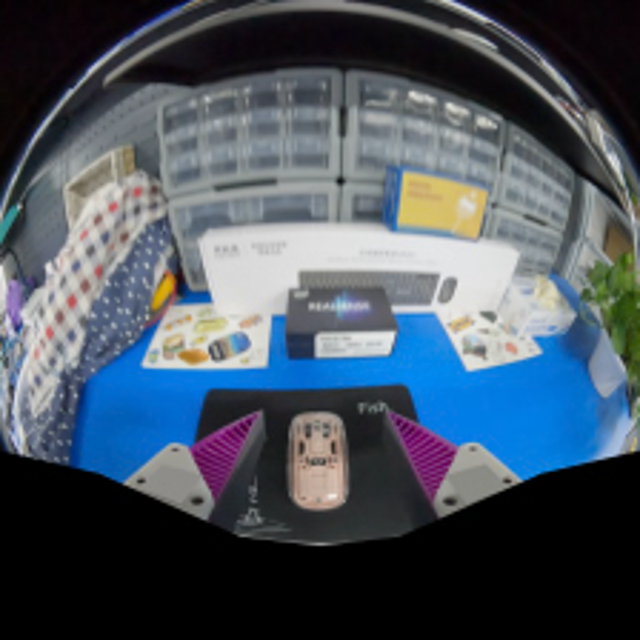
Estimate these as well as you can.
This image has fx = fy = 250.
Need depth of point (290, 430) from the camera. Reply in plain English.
Approximately 247 mm.
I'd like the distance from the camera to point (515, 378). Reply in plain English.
298 mm or so.
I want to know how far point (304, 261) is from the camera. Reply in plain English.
The camera is 346 mm from point (304, 261).
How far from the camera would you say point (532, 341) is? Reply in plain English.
About 354 mm.
